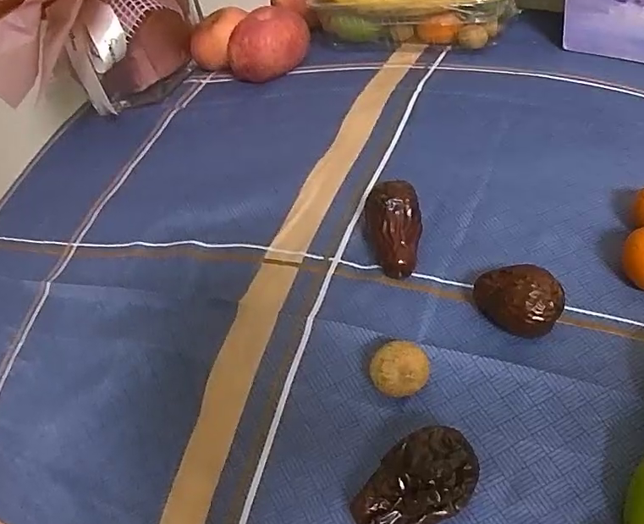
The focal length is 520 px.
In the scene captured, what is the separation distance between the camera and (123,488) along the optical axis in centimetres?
24.0

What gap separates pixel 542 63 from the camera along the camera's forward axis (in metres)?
0.39

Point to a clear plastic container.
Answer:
[420, 21]

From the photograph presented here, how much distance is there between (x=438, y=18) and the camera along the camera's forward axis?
1.396 feet

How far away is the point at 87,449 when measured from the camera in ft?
0.86

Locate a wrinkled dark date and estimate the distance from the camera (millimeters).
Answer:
[417,484], 179 millimeters

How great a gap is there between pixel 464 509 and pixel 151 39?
1.644ft

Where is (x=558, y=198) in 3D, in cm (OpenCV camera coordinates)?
(13.6, -4.3, 28.6)

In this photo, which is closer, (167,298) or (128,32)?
(167,298)

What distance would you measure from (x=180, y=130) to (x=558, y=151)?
31.6 cm

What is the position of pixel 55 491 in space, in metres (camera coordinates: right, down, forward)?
(-0.161, 0.116, 0.252)

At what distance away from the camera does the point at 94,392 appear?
288mm

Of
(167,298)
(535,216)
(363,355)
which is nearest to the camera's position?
(363,355)

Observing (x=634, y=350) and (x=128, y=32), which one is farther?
(x=128, y=32)

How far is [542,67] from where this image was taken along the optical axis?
0.39 meters

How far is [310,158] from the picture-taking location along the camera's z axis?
365mm

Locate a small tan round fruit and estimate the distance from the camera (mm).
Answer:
[399, 368], 220 mm

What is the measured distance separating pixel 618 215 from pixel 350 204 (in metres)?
0.16

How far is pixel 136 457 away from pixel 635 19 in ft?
1.60

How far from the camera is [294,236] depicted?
1.040 feet
